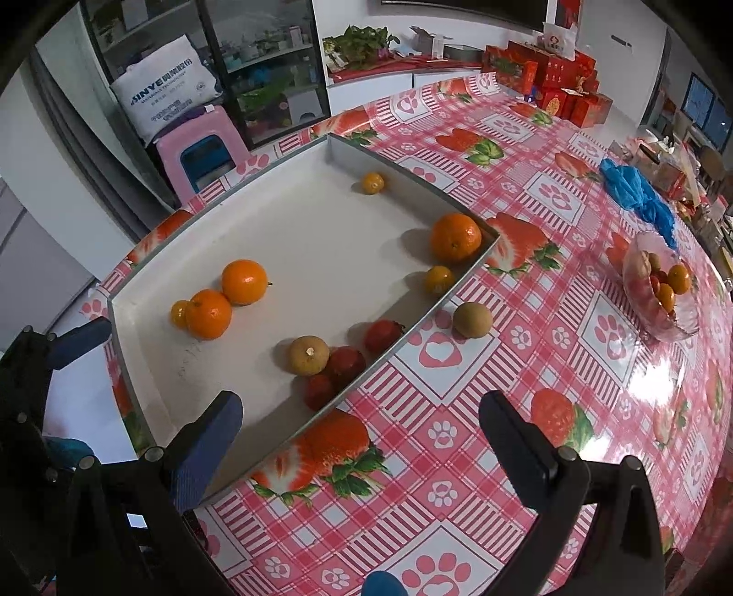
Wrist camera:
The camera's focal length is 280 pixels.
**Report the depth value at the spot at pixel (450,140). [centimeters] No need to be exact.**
31 cm.

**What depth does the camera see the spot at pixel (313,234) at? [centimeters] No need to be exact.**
24 cm.

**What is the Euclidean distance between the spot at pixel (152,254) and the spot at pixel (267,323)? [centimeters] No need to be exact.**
14 cm.

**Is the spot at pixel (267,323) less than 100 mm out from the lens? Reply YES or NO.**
NO.

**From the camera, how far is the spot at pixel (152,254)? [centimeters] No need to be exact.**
21 cm.

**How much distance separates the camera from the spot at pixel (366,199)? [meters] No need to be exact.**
0.26 m.

